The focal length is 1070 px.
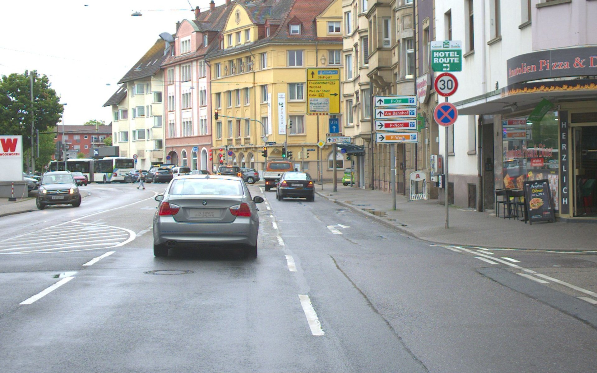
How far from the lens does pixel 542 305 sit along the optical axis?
11.8 m

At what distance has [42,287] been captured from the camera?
1347 centimetres

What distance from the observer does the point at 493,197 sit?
33.3 meters

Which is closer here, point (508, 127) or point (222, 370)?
point (222, 370)

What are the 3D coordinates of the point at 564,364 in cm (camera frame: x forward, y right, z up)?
(847, 213, -143)

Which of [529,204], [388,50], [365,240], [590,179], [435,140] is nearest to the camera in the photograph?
[365,240]

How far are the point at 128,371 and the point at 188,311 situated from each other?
10.4ft

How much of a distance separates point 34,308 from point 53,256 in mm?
6872

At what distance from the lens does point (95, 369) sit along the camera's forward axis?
7897 mm

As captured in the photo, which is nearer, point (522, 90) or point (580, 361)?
point (580, 361)

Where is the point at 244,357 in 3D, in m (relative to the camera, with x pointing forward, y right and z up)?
(8.50, -0.41, -1.39)

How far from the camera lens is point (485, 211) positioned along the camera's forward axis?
3257 centimetres

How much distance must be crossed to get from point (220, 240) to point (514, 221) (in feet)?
39.1

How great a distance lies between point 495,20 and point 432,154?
1383cm

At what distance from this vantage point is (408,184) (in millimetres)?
54172

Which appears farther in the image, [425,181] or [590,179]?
[425,181]

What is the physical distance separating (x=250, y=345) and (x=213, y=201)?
7653 mm

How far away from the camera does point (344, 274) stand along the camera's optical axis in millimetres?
15096

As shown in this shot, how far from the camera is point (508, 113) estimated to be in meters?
31.0

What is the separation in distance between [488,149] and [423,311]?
23.0m

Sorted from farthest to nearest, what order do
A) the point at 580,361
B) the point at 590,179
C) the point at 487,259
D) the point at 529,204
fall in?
the point at 529,204 > the point at 590,179 > the point at 487,259 > the point at 580,361

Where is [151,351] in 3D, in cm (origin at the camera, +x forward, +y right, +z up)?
(871, -119, -137)

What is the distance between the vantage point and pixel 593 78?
23.1 m
